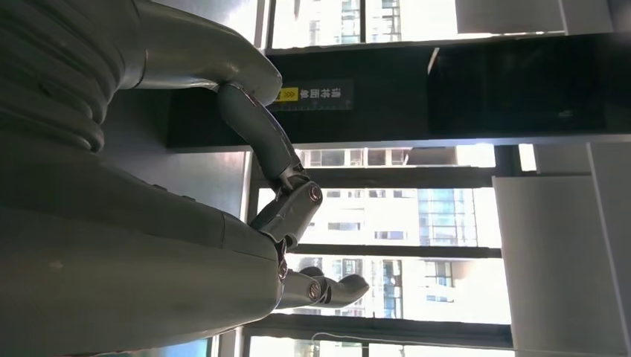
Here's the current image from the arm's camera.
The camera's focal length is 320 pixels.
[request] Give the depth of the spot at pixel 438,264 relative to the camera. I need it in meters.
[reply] From where the picture was taken, the spot at pixel 438,264 is about 1.997 m away.
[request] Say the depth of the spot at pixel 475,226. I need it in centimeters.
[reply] From where the picture was taken, the spot at pixel 475,226 is about 198.8 cm away.
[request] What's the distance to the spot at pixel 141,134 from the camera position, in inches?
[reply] From the viewpoint of this photo, the spot at pixel 141,134 is 16.9 in away.
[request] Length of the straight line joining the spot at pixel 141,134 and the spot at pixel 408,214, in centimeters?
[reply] A straight line from the spot at pixel 141,134 to the spot at pixel 408,214 would be 192.9 cm long.
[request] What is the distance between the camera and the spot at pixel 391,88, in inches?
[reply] The spot at pixel 391,88 has a depth from the camera of 16.6 in.
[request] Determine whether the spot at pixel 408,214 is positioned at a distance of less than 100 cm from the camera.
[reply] No.
